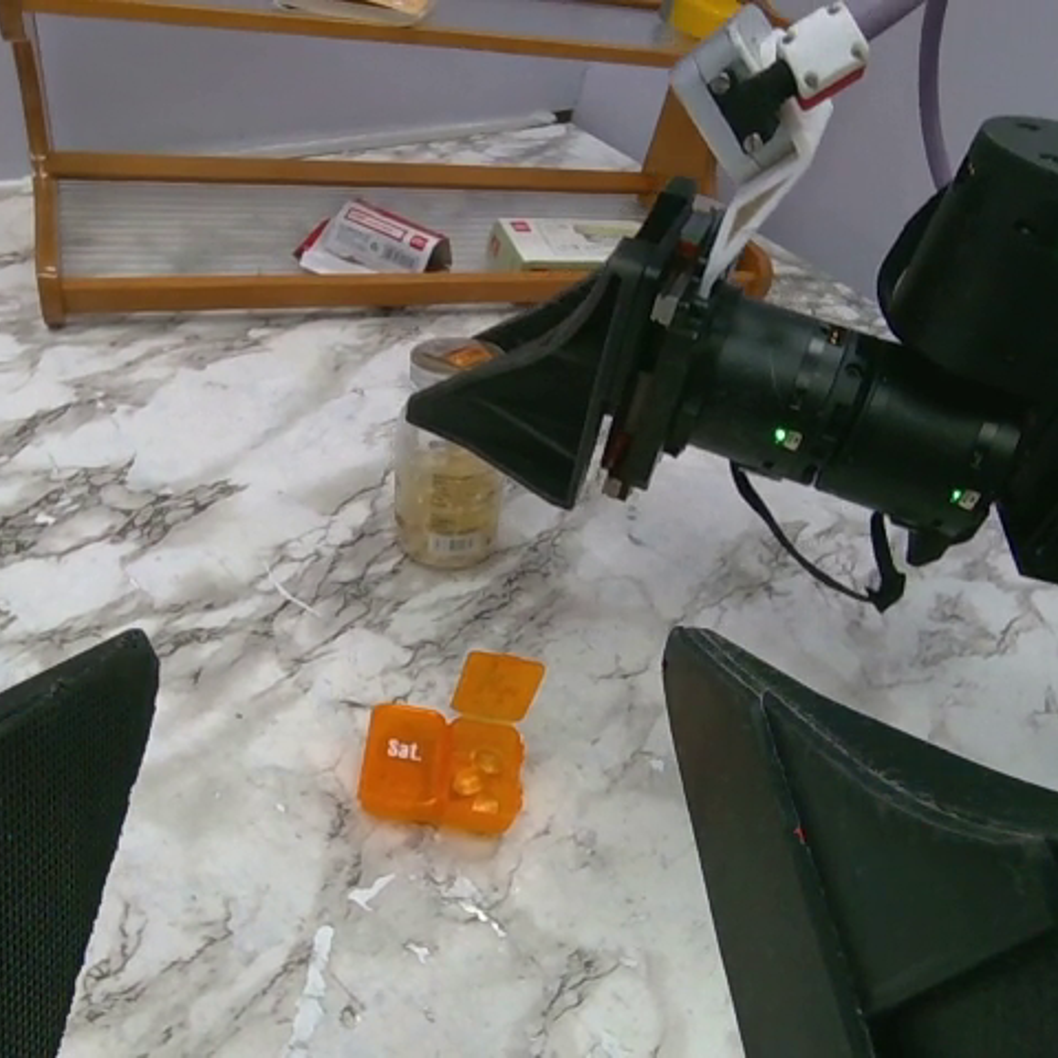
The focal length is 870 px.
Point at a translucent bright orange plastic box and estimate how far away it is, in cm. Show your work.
Position in the image: (433, 770)
Endpoints: (371, 724), (523, 750)
Size in the image = √((523 - 371)² + (750 - 724)²) = 154 px
Physical size ≈ 5.7 cm
Depth = focal length × physical size / size in the image = 870 × 5.7 / 154 = 32.2 cm
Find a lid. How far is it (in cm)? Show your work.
Position in the image: (497, 688)
Endpoints: (461, 678), (533, 696)
Size in the image = √((533 - 461)² + (696 - 678)²) = 74 px
Physical size ≈ 2.8 cm
Depth = focal length × physical size / size in the image = 870 × 2.8 / 74 = 32.9 cm
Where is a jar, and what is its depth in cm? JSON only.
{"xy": [448, 486], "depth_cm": 38.0}
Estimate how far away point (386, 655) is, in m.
0.367
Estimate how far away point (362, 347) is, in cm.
52.5
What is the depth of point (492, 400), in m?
0.326
